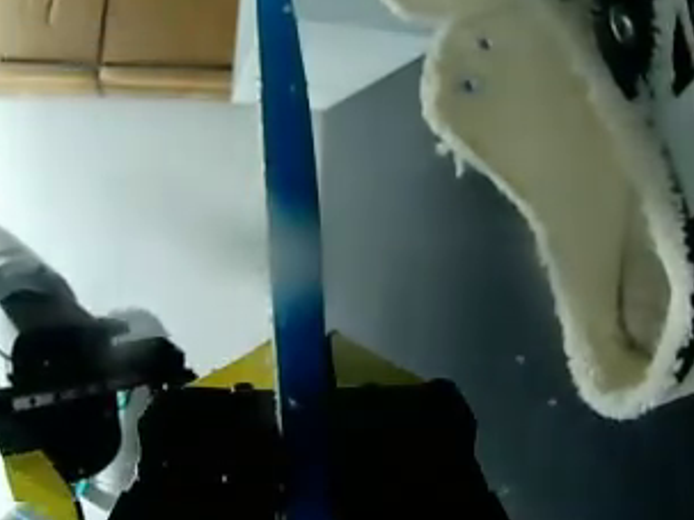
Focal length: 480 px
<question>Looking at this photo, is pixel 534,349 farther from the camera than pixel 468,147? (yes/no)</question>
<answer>Yes.</answer>
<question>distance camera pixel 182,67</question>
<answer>Roughly 1.30 m.</answer>
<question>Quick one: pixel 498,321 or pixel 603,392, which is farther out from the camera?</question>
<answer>Pixel 498,321.</answer>
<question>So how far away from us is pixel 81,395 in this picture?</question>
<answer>Roughly 0.23 m.</answer>
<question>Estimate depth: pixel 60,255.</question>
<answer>Roughly 1.39 m.</answer>
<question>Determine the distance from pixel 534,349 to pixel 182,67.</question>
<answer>Roughly 1.35 m.</answer>
